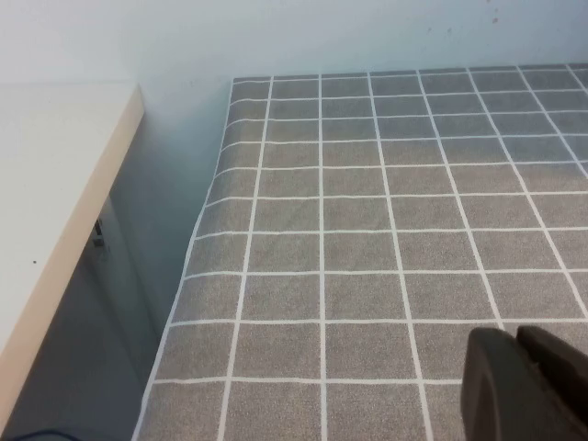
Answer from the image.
[request] distance camera the spot at pixel column 169, row 415
I need it in cm. Round it.
[reply] approx. 30 cm
[request] distance camera the spot at pixel column 265, row 260
I need it in cm. Round it.
[reply] approx. 39 cm
[request] I want to know how far the spot at pixel column 88, row 206 is from the camera. I need it in cm. Round it.
[reply] approx. 49 cm
[request] is the spot at pixel column 195, row 426 further away than 15 cm from cam
Reply YES or NO.
[reply] YES
